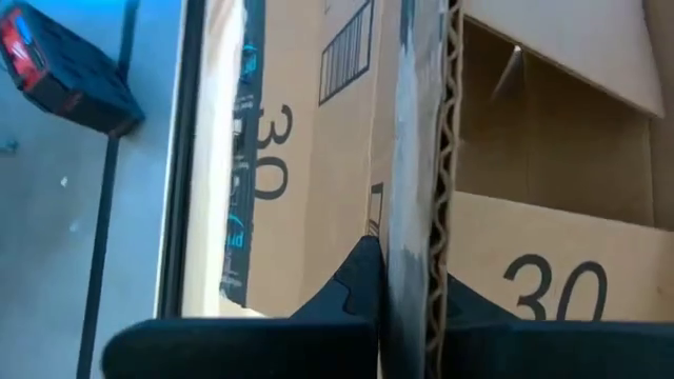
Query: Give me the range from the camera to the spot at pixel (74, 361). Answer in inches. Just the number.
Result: 56.3
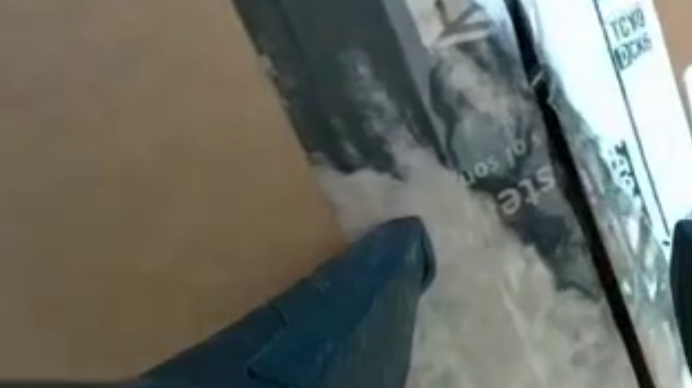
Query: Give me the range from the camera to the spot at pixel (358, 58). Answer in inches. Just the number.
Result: 4.4
